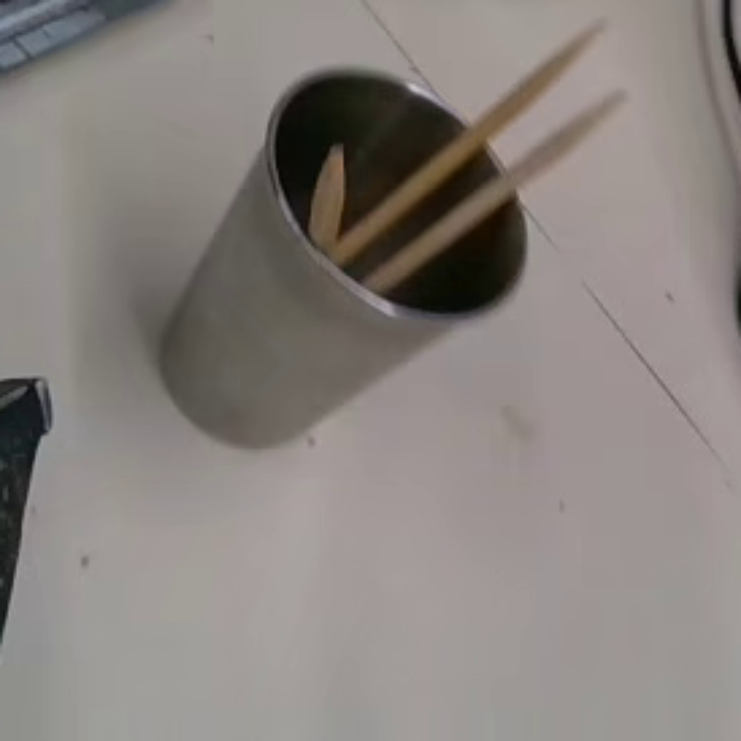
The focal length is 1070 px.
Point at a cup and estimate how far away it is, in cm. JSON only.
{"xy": [274, 333], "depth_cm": 24.5}
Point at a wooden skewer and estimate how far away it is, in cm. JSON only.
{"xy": [480, 212], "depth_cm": 25.2}
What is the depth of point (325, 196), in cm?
25.3
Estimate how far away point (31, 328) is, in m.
0.28
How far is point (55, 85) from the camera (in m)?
0.32
